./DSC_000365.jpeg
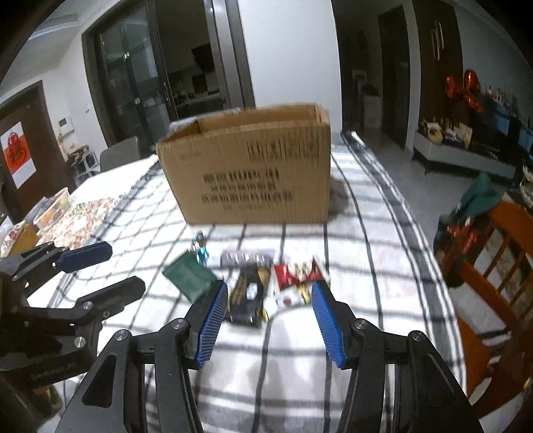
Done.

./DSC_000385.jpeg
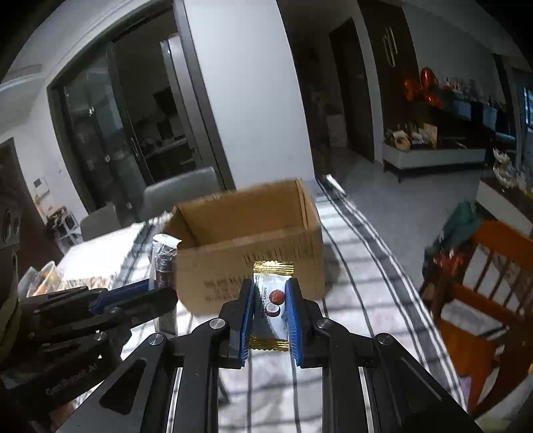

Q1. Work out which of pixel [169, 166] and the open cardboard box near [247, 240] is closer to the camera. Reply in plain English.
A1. The open cardboard box near [247, 240] is nearer the lens.

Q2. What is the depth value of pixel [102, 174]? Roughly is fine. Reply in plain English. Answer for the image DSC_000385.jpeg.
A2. Roughly 140 centimetres from the viewpoint.

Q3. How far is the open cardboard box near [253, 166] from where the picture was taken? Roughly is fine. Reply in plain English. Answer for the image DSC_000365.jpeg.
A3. Around 25 centimetres.

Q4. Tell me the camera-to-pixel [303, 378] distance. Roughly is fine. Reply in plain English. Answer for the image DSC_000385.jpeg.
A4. Depth: 22 centimetres.

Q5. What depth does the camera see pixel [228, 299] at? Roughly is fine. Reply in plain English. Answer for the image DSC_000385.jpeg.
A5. I'd say 30 centimetres.

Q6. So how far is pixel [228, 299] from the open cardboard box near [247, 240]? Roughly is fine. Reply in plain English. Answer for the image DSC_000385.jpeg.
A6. Just about 12 centimetres.

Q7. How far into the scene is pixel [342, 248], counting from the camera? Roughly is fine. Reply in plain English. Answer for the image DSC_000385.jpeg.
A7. Roughly 39 centimetres from the viewpoint.

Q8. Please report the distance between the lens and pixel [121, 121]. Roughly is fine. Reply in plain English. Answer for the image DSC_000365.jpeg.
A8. 143 centimetres, roughly.

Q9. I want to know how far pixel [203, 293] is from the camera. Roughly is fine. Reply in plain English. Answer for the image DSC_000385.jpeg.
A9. Roughly 29 centimetres.

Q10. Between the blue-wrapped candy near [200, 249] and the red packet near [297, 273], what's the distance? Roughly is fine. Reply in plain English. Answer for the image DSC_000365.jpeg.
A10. Straight line: 14 centimetres.

